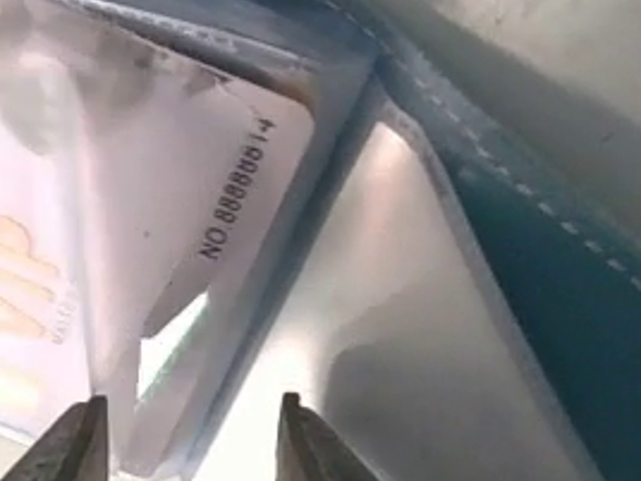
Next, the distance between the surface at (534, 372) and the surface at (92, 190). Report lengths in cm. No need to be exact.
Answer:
roughly 6 centimetres
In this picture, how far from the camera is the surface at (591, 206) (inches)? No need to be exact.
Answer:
roughly 5 inches
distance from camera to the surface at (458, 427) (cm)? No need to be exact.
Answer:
roughly 14 centimetres
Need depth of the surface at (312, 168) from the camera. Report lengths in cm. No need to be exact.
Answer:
roughly 13 centimetres
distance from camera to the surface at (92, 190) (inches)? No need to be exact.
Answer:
roughly 5 inches
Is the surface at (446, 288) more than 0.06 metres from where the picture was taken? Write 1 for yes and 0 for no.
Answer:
1
